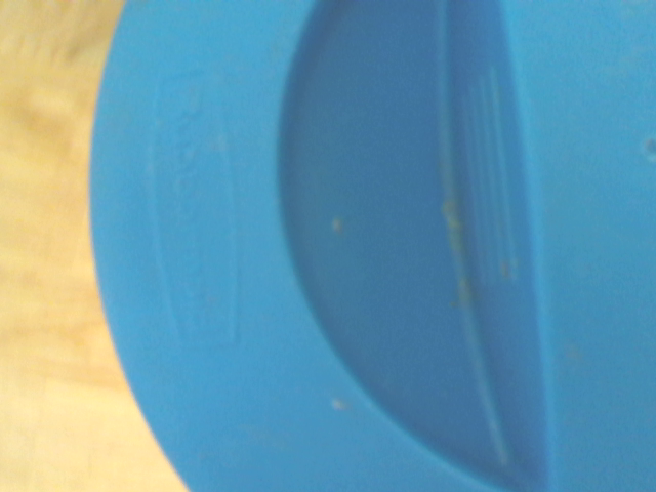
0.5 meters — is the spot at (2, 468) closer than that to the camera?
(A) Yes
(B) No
(A) Yes
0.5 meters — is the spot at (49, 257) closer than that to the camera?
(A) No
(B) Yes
(B) Yes
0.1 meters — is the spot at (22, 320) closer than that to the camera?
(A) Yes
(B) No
(B) No
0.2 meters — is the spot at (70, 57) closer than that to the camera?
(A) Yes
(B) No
(B) No
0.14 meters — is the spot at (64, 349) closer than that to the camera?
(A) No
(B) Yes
(A) No
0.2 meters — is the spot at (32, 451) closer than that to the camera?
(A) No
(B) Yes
(A) No
